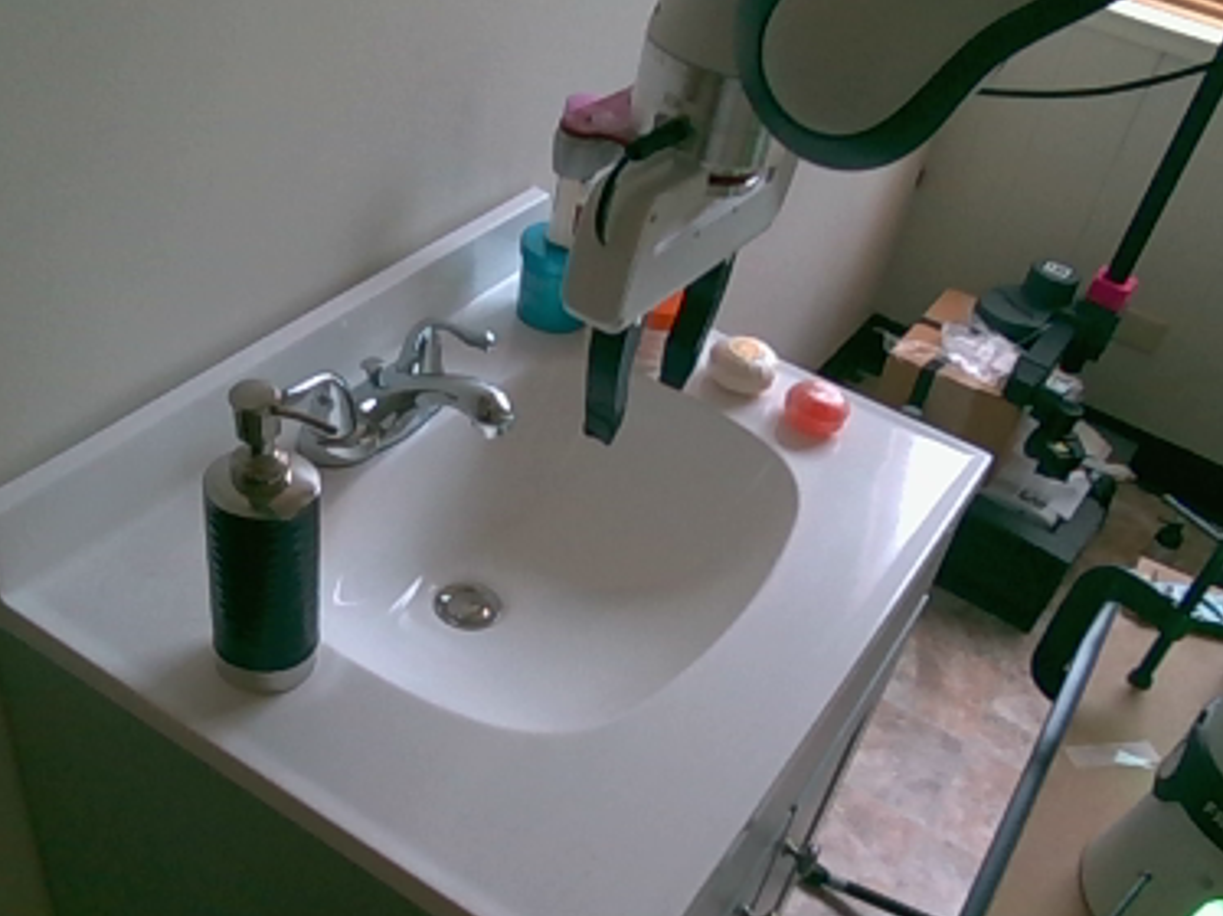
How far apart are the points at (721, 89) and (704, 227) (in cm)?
8.6
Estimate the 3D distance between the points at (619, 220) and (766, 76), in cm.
12.2
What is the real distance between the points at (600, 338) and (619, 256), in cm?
8.3
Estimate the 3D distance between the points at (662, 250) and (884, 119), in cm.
17.1
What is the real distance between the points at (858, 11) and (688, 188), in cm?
16.8
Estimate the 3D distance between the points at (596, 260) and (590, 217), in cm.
2.1
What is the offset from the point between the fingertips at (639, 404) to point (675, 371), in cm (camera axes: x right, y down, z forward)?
2.4, -2.4, 2.2
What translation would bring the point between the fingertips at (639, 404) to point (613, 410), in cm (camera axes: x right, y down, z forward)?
-1.9, 1.1, -5.2
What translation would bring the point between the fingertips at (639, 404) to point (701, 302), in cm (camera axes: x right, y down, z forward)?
3.7, -6.0, -1.3
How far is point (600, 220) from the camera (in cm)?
63.1
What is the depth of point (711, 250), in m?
0.725
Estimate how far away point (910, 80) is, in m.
0.506
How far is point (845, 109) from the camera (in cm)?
51.8
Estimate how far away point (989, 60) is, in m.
0.498
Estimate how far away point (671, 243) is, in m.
0.677
